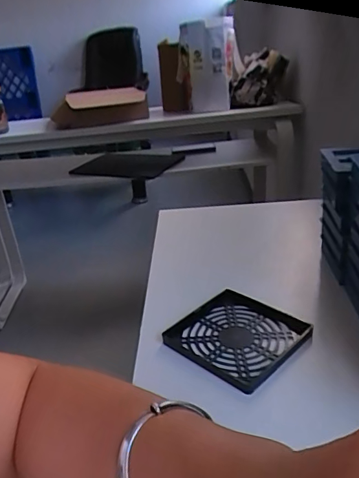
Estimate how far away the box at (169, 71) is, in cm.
126.1
